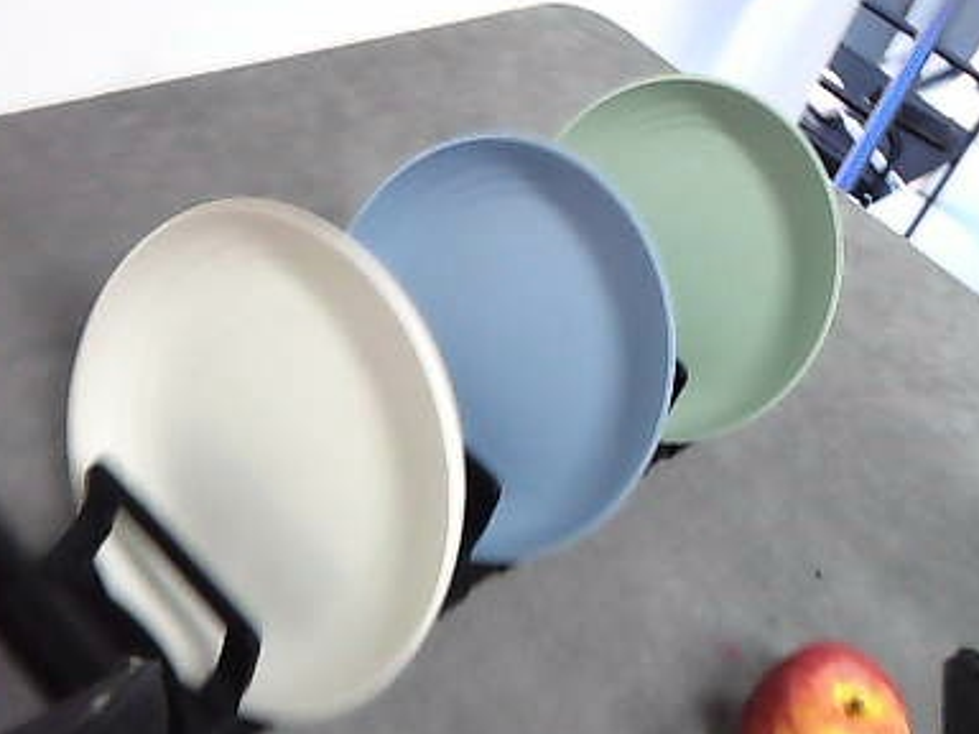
Question: If this photo were flipped vertically, which side would the yellow plate seen at (261, 457) be on, right or left?
Answer: Left.

Question: From the viewpoint of someone looking back toward the camera, is the black plate rack seen at (133, 615) on their right or left?
Answer: Right.

